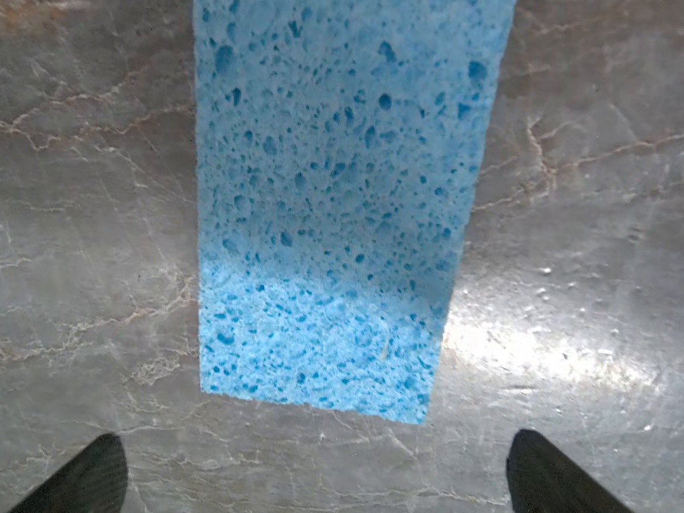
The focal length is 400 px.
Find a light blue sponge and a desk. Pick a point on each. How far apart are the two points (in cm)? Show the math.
Light blue sponge: pixel (342, 184), depth ≈ 10.7 cm
Desk: pixel (609, 202), depth ≈ 11.4 cm
Difference in the image plane ≈ 7.8 cm
Depth difference = 11.4 − 10.7 = 0.7 cm
Straight-line distance = √(difference in the image plane² + depth difference²) = √(7.8² + 0.7²) = 7.8 cm
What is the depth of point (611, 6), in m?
0.099
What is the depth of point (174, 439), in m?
0.160
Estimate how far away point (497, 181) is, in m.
0.115
